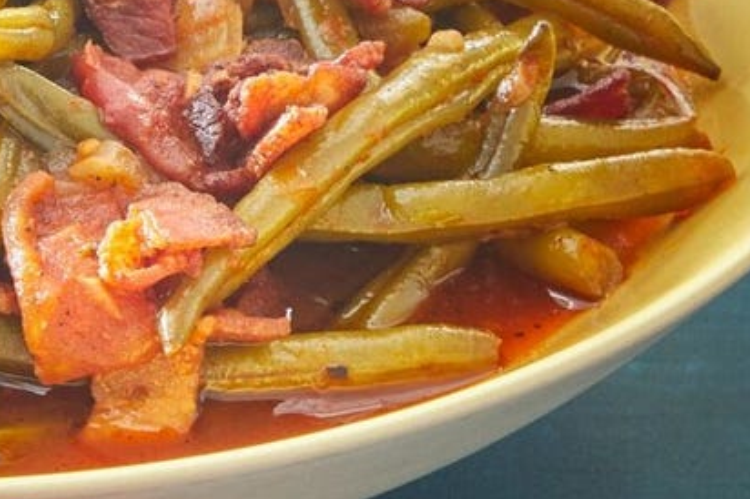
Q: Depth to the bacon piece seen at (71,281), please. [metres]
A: 0.516m
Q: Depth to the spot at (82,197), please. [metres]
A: 0.530m
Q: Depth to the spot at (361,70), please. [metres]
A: 0.541m
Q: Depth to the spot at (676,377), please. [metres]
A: 0.591m
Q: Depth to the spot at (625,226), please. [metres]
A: 0.549m
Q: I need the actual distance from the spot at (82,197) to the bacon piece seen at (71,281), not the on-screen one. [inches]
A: 0.7in
